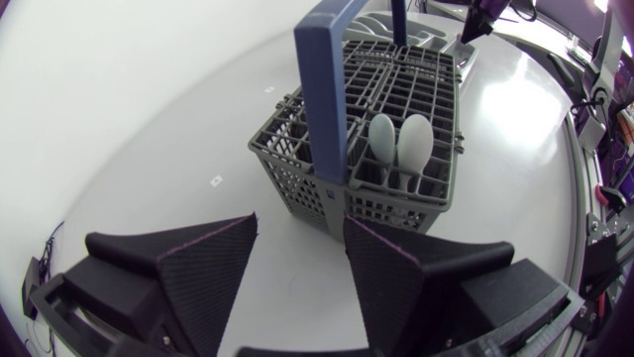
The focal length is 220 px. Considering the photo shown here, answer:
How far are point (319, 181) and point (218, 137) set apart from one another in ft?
1.02

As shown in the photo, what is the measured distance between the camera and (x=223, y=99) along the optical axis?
0.47 meters

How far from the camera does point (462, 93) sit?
343mm

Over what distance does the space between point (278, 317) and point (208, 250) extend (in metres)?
0.18

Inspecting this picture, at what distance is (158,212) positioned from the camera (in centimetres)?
29.7

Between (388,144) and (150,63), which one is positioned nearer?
(388,144)

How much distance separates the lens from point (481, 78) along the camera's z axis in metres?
0.37

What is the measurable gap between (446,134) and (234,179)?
0.27 m

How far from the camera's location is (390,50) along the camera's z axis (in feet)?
0.79

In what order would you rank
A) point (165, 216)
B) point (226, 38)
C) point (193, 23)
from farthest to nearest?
point (226, 38), point (193, 23), point (165, 216)

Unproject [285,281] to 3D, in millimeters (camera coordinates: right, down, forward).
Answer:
(-23, 123, 209)

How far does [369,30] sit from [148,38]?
578 millimetres

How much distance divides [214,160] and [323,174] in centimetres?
27.7

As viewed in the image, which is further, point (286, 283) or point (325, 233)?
point (325, 233)

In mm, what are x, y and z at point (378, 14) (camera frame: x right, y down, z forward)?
(219, -453, 559)

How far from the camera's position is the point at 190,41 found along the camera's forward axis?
499 millimetres

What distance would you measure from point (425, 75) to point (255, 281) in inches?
10.89

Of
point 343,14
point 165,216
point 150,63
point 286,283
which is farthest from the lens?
point 150,63

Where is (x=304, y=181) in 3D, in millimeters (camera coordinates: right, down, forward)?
(-2, 13, 148)

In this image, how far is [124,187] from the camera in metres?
0.36

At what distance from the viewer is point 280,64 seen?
528 mm

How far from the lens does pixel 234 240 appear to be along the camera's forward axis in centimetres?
8.0
